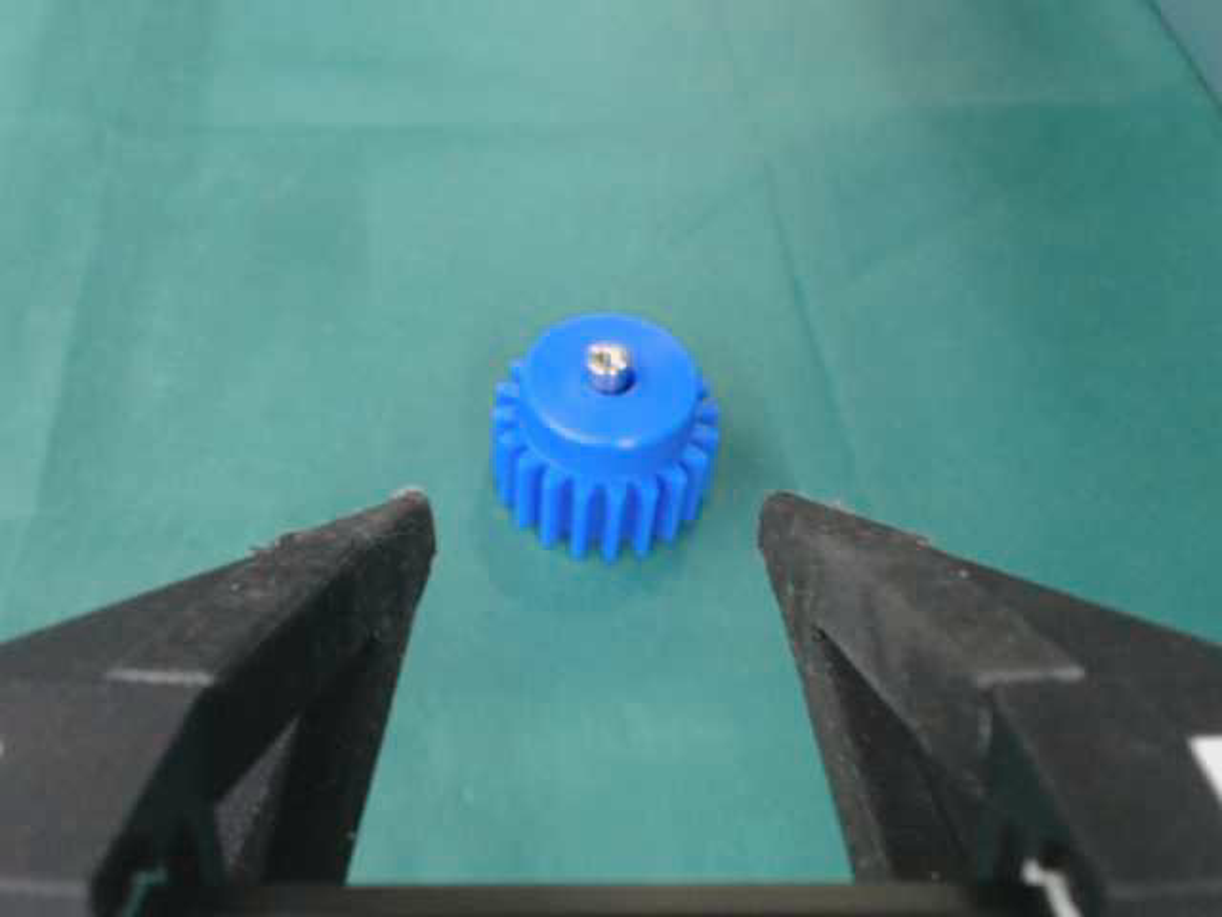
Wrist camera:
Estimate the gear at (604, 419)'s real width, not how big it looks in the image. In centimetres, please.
6.4
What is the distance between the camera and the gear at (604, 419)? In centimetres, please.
33.5
